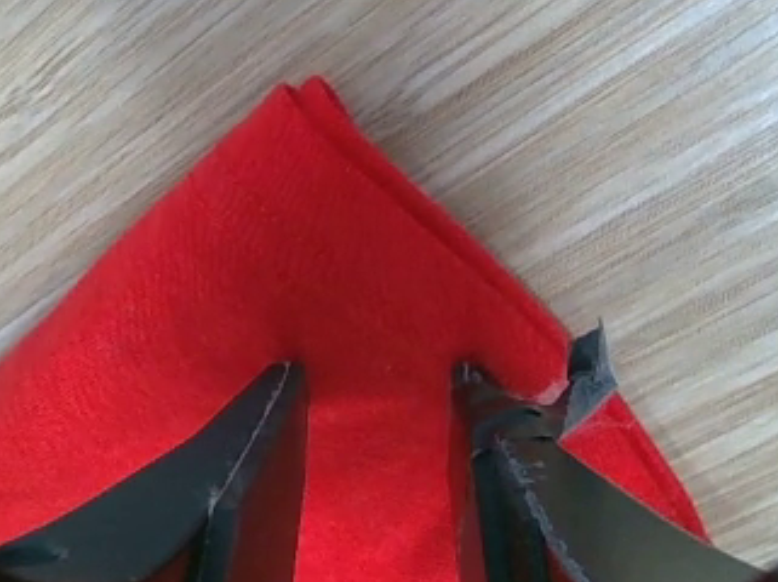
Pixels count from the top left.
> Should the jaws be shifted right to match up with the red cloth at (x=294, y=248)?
nope
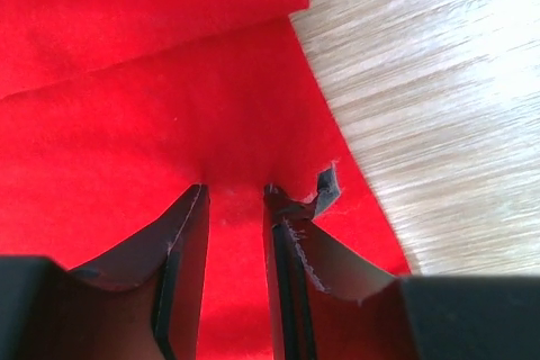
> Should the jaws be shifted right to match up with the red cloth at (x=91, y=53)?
nope
